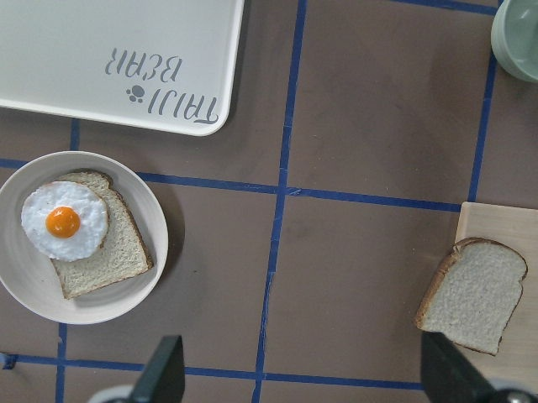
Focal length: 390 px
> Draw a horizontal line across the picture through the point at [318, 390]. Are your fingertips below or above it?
The fingertips appear above the point at [318, 390] in the picture.
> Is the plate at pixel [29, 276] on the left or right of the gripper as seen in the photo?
Left.
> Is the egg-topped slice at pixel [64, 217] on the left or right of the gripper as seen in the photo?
Left.
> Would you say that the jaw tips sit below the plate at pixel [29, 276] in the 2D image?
Yes.
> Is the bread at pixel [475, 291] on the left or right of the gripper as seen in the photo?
Right.
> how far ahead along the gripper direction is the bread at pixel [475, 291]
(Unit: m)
0.31 meters in the pointing direction.
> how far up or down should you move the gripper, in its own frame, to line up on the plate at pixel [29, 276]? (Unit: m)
The gripper's vertical error to the plate at pixel [29, 276], expressed in its own frame, is 0.06 meters down.
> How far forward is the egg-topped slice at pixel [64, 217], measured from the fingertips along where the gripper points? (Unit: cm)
Roughly 27 centimeters ahead of the tips.
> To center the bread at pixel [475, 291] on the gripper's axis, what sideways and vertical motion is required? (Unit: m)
The gripper should go 0.24 meters to the right and 0.08 meters down.
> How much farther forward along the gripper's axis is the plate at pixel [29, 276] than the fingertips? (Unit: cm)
That'd be 29 centimeters.
